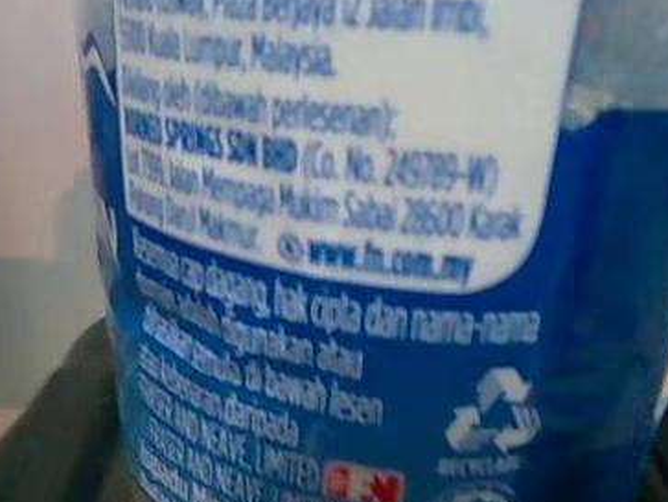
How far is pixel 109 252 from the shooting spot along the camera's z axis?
0.216 feet

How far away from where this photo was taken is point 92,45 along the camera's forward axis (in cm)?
6.4

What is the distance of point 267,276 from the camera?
57 mm

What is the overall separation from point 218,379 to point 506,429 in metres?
0.023

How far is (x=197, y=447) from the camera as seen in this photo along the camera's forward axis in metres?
0.062

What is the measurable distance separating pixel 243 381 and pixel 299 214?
14 millimetres

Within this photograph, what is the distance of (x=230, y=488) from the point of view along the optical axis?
6.1 cm

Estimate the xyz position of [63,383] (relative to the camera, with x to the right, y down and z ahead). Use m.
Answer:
(-0.027, 0.014, 0.074)

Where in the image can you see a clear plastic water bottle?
(374, 298)

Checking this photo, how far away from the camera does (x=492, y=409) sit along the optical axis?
0.187 ft

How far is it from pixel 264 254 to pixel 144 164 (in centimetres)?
1.3

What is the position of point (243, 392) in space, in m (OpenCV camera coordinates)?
(-0.007, 0.011, 0.059)

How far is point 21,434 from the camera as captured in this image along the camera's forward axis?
0.067 m

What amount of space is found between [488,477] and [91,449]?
0.035 meters

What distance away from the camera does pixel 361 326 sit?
56 millimetres
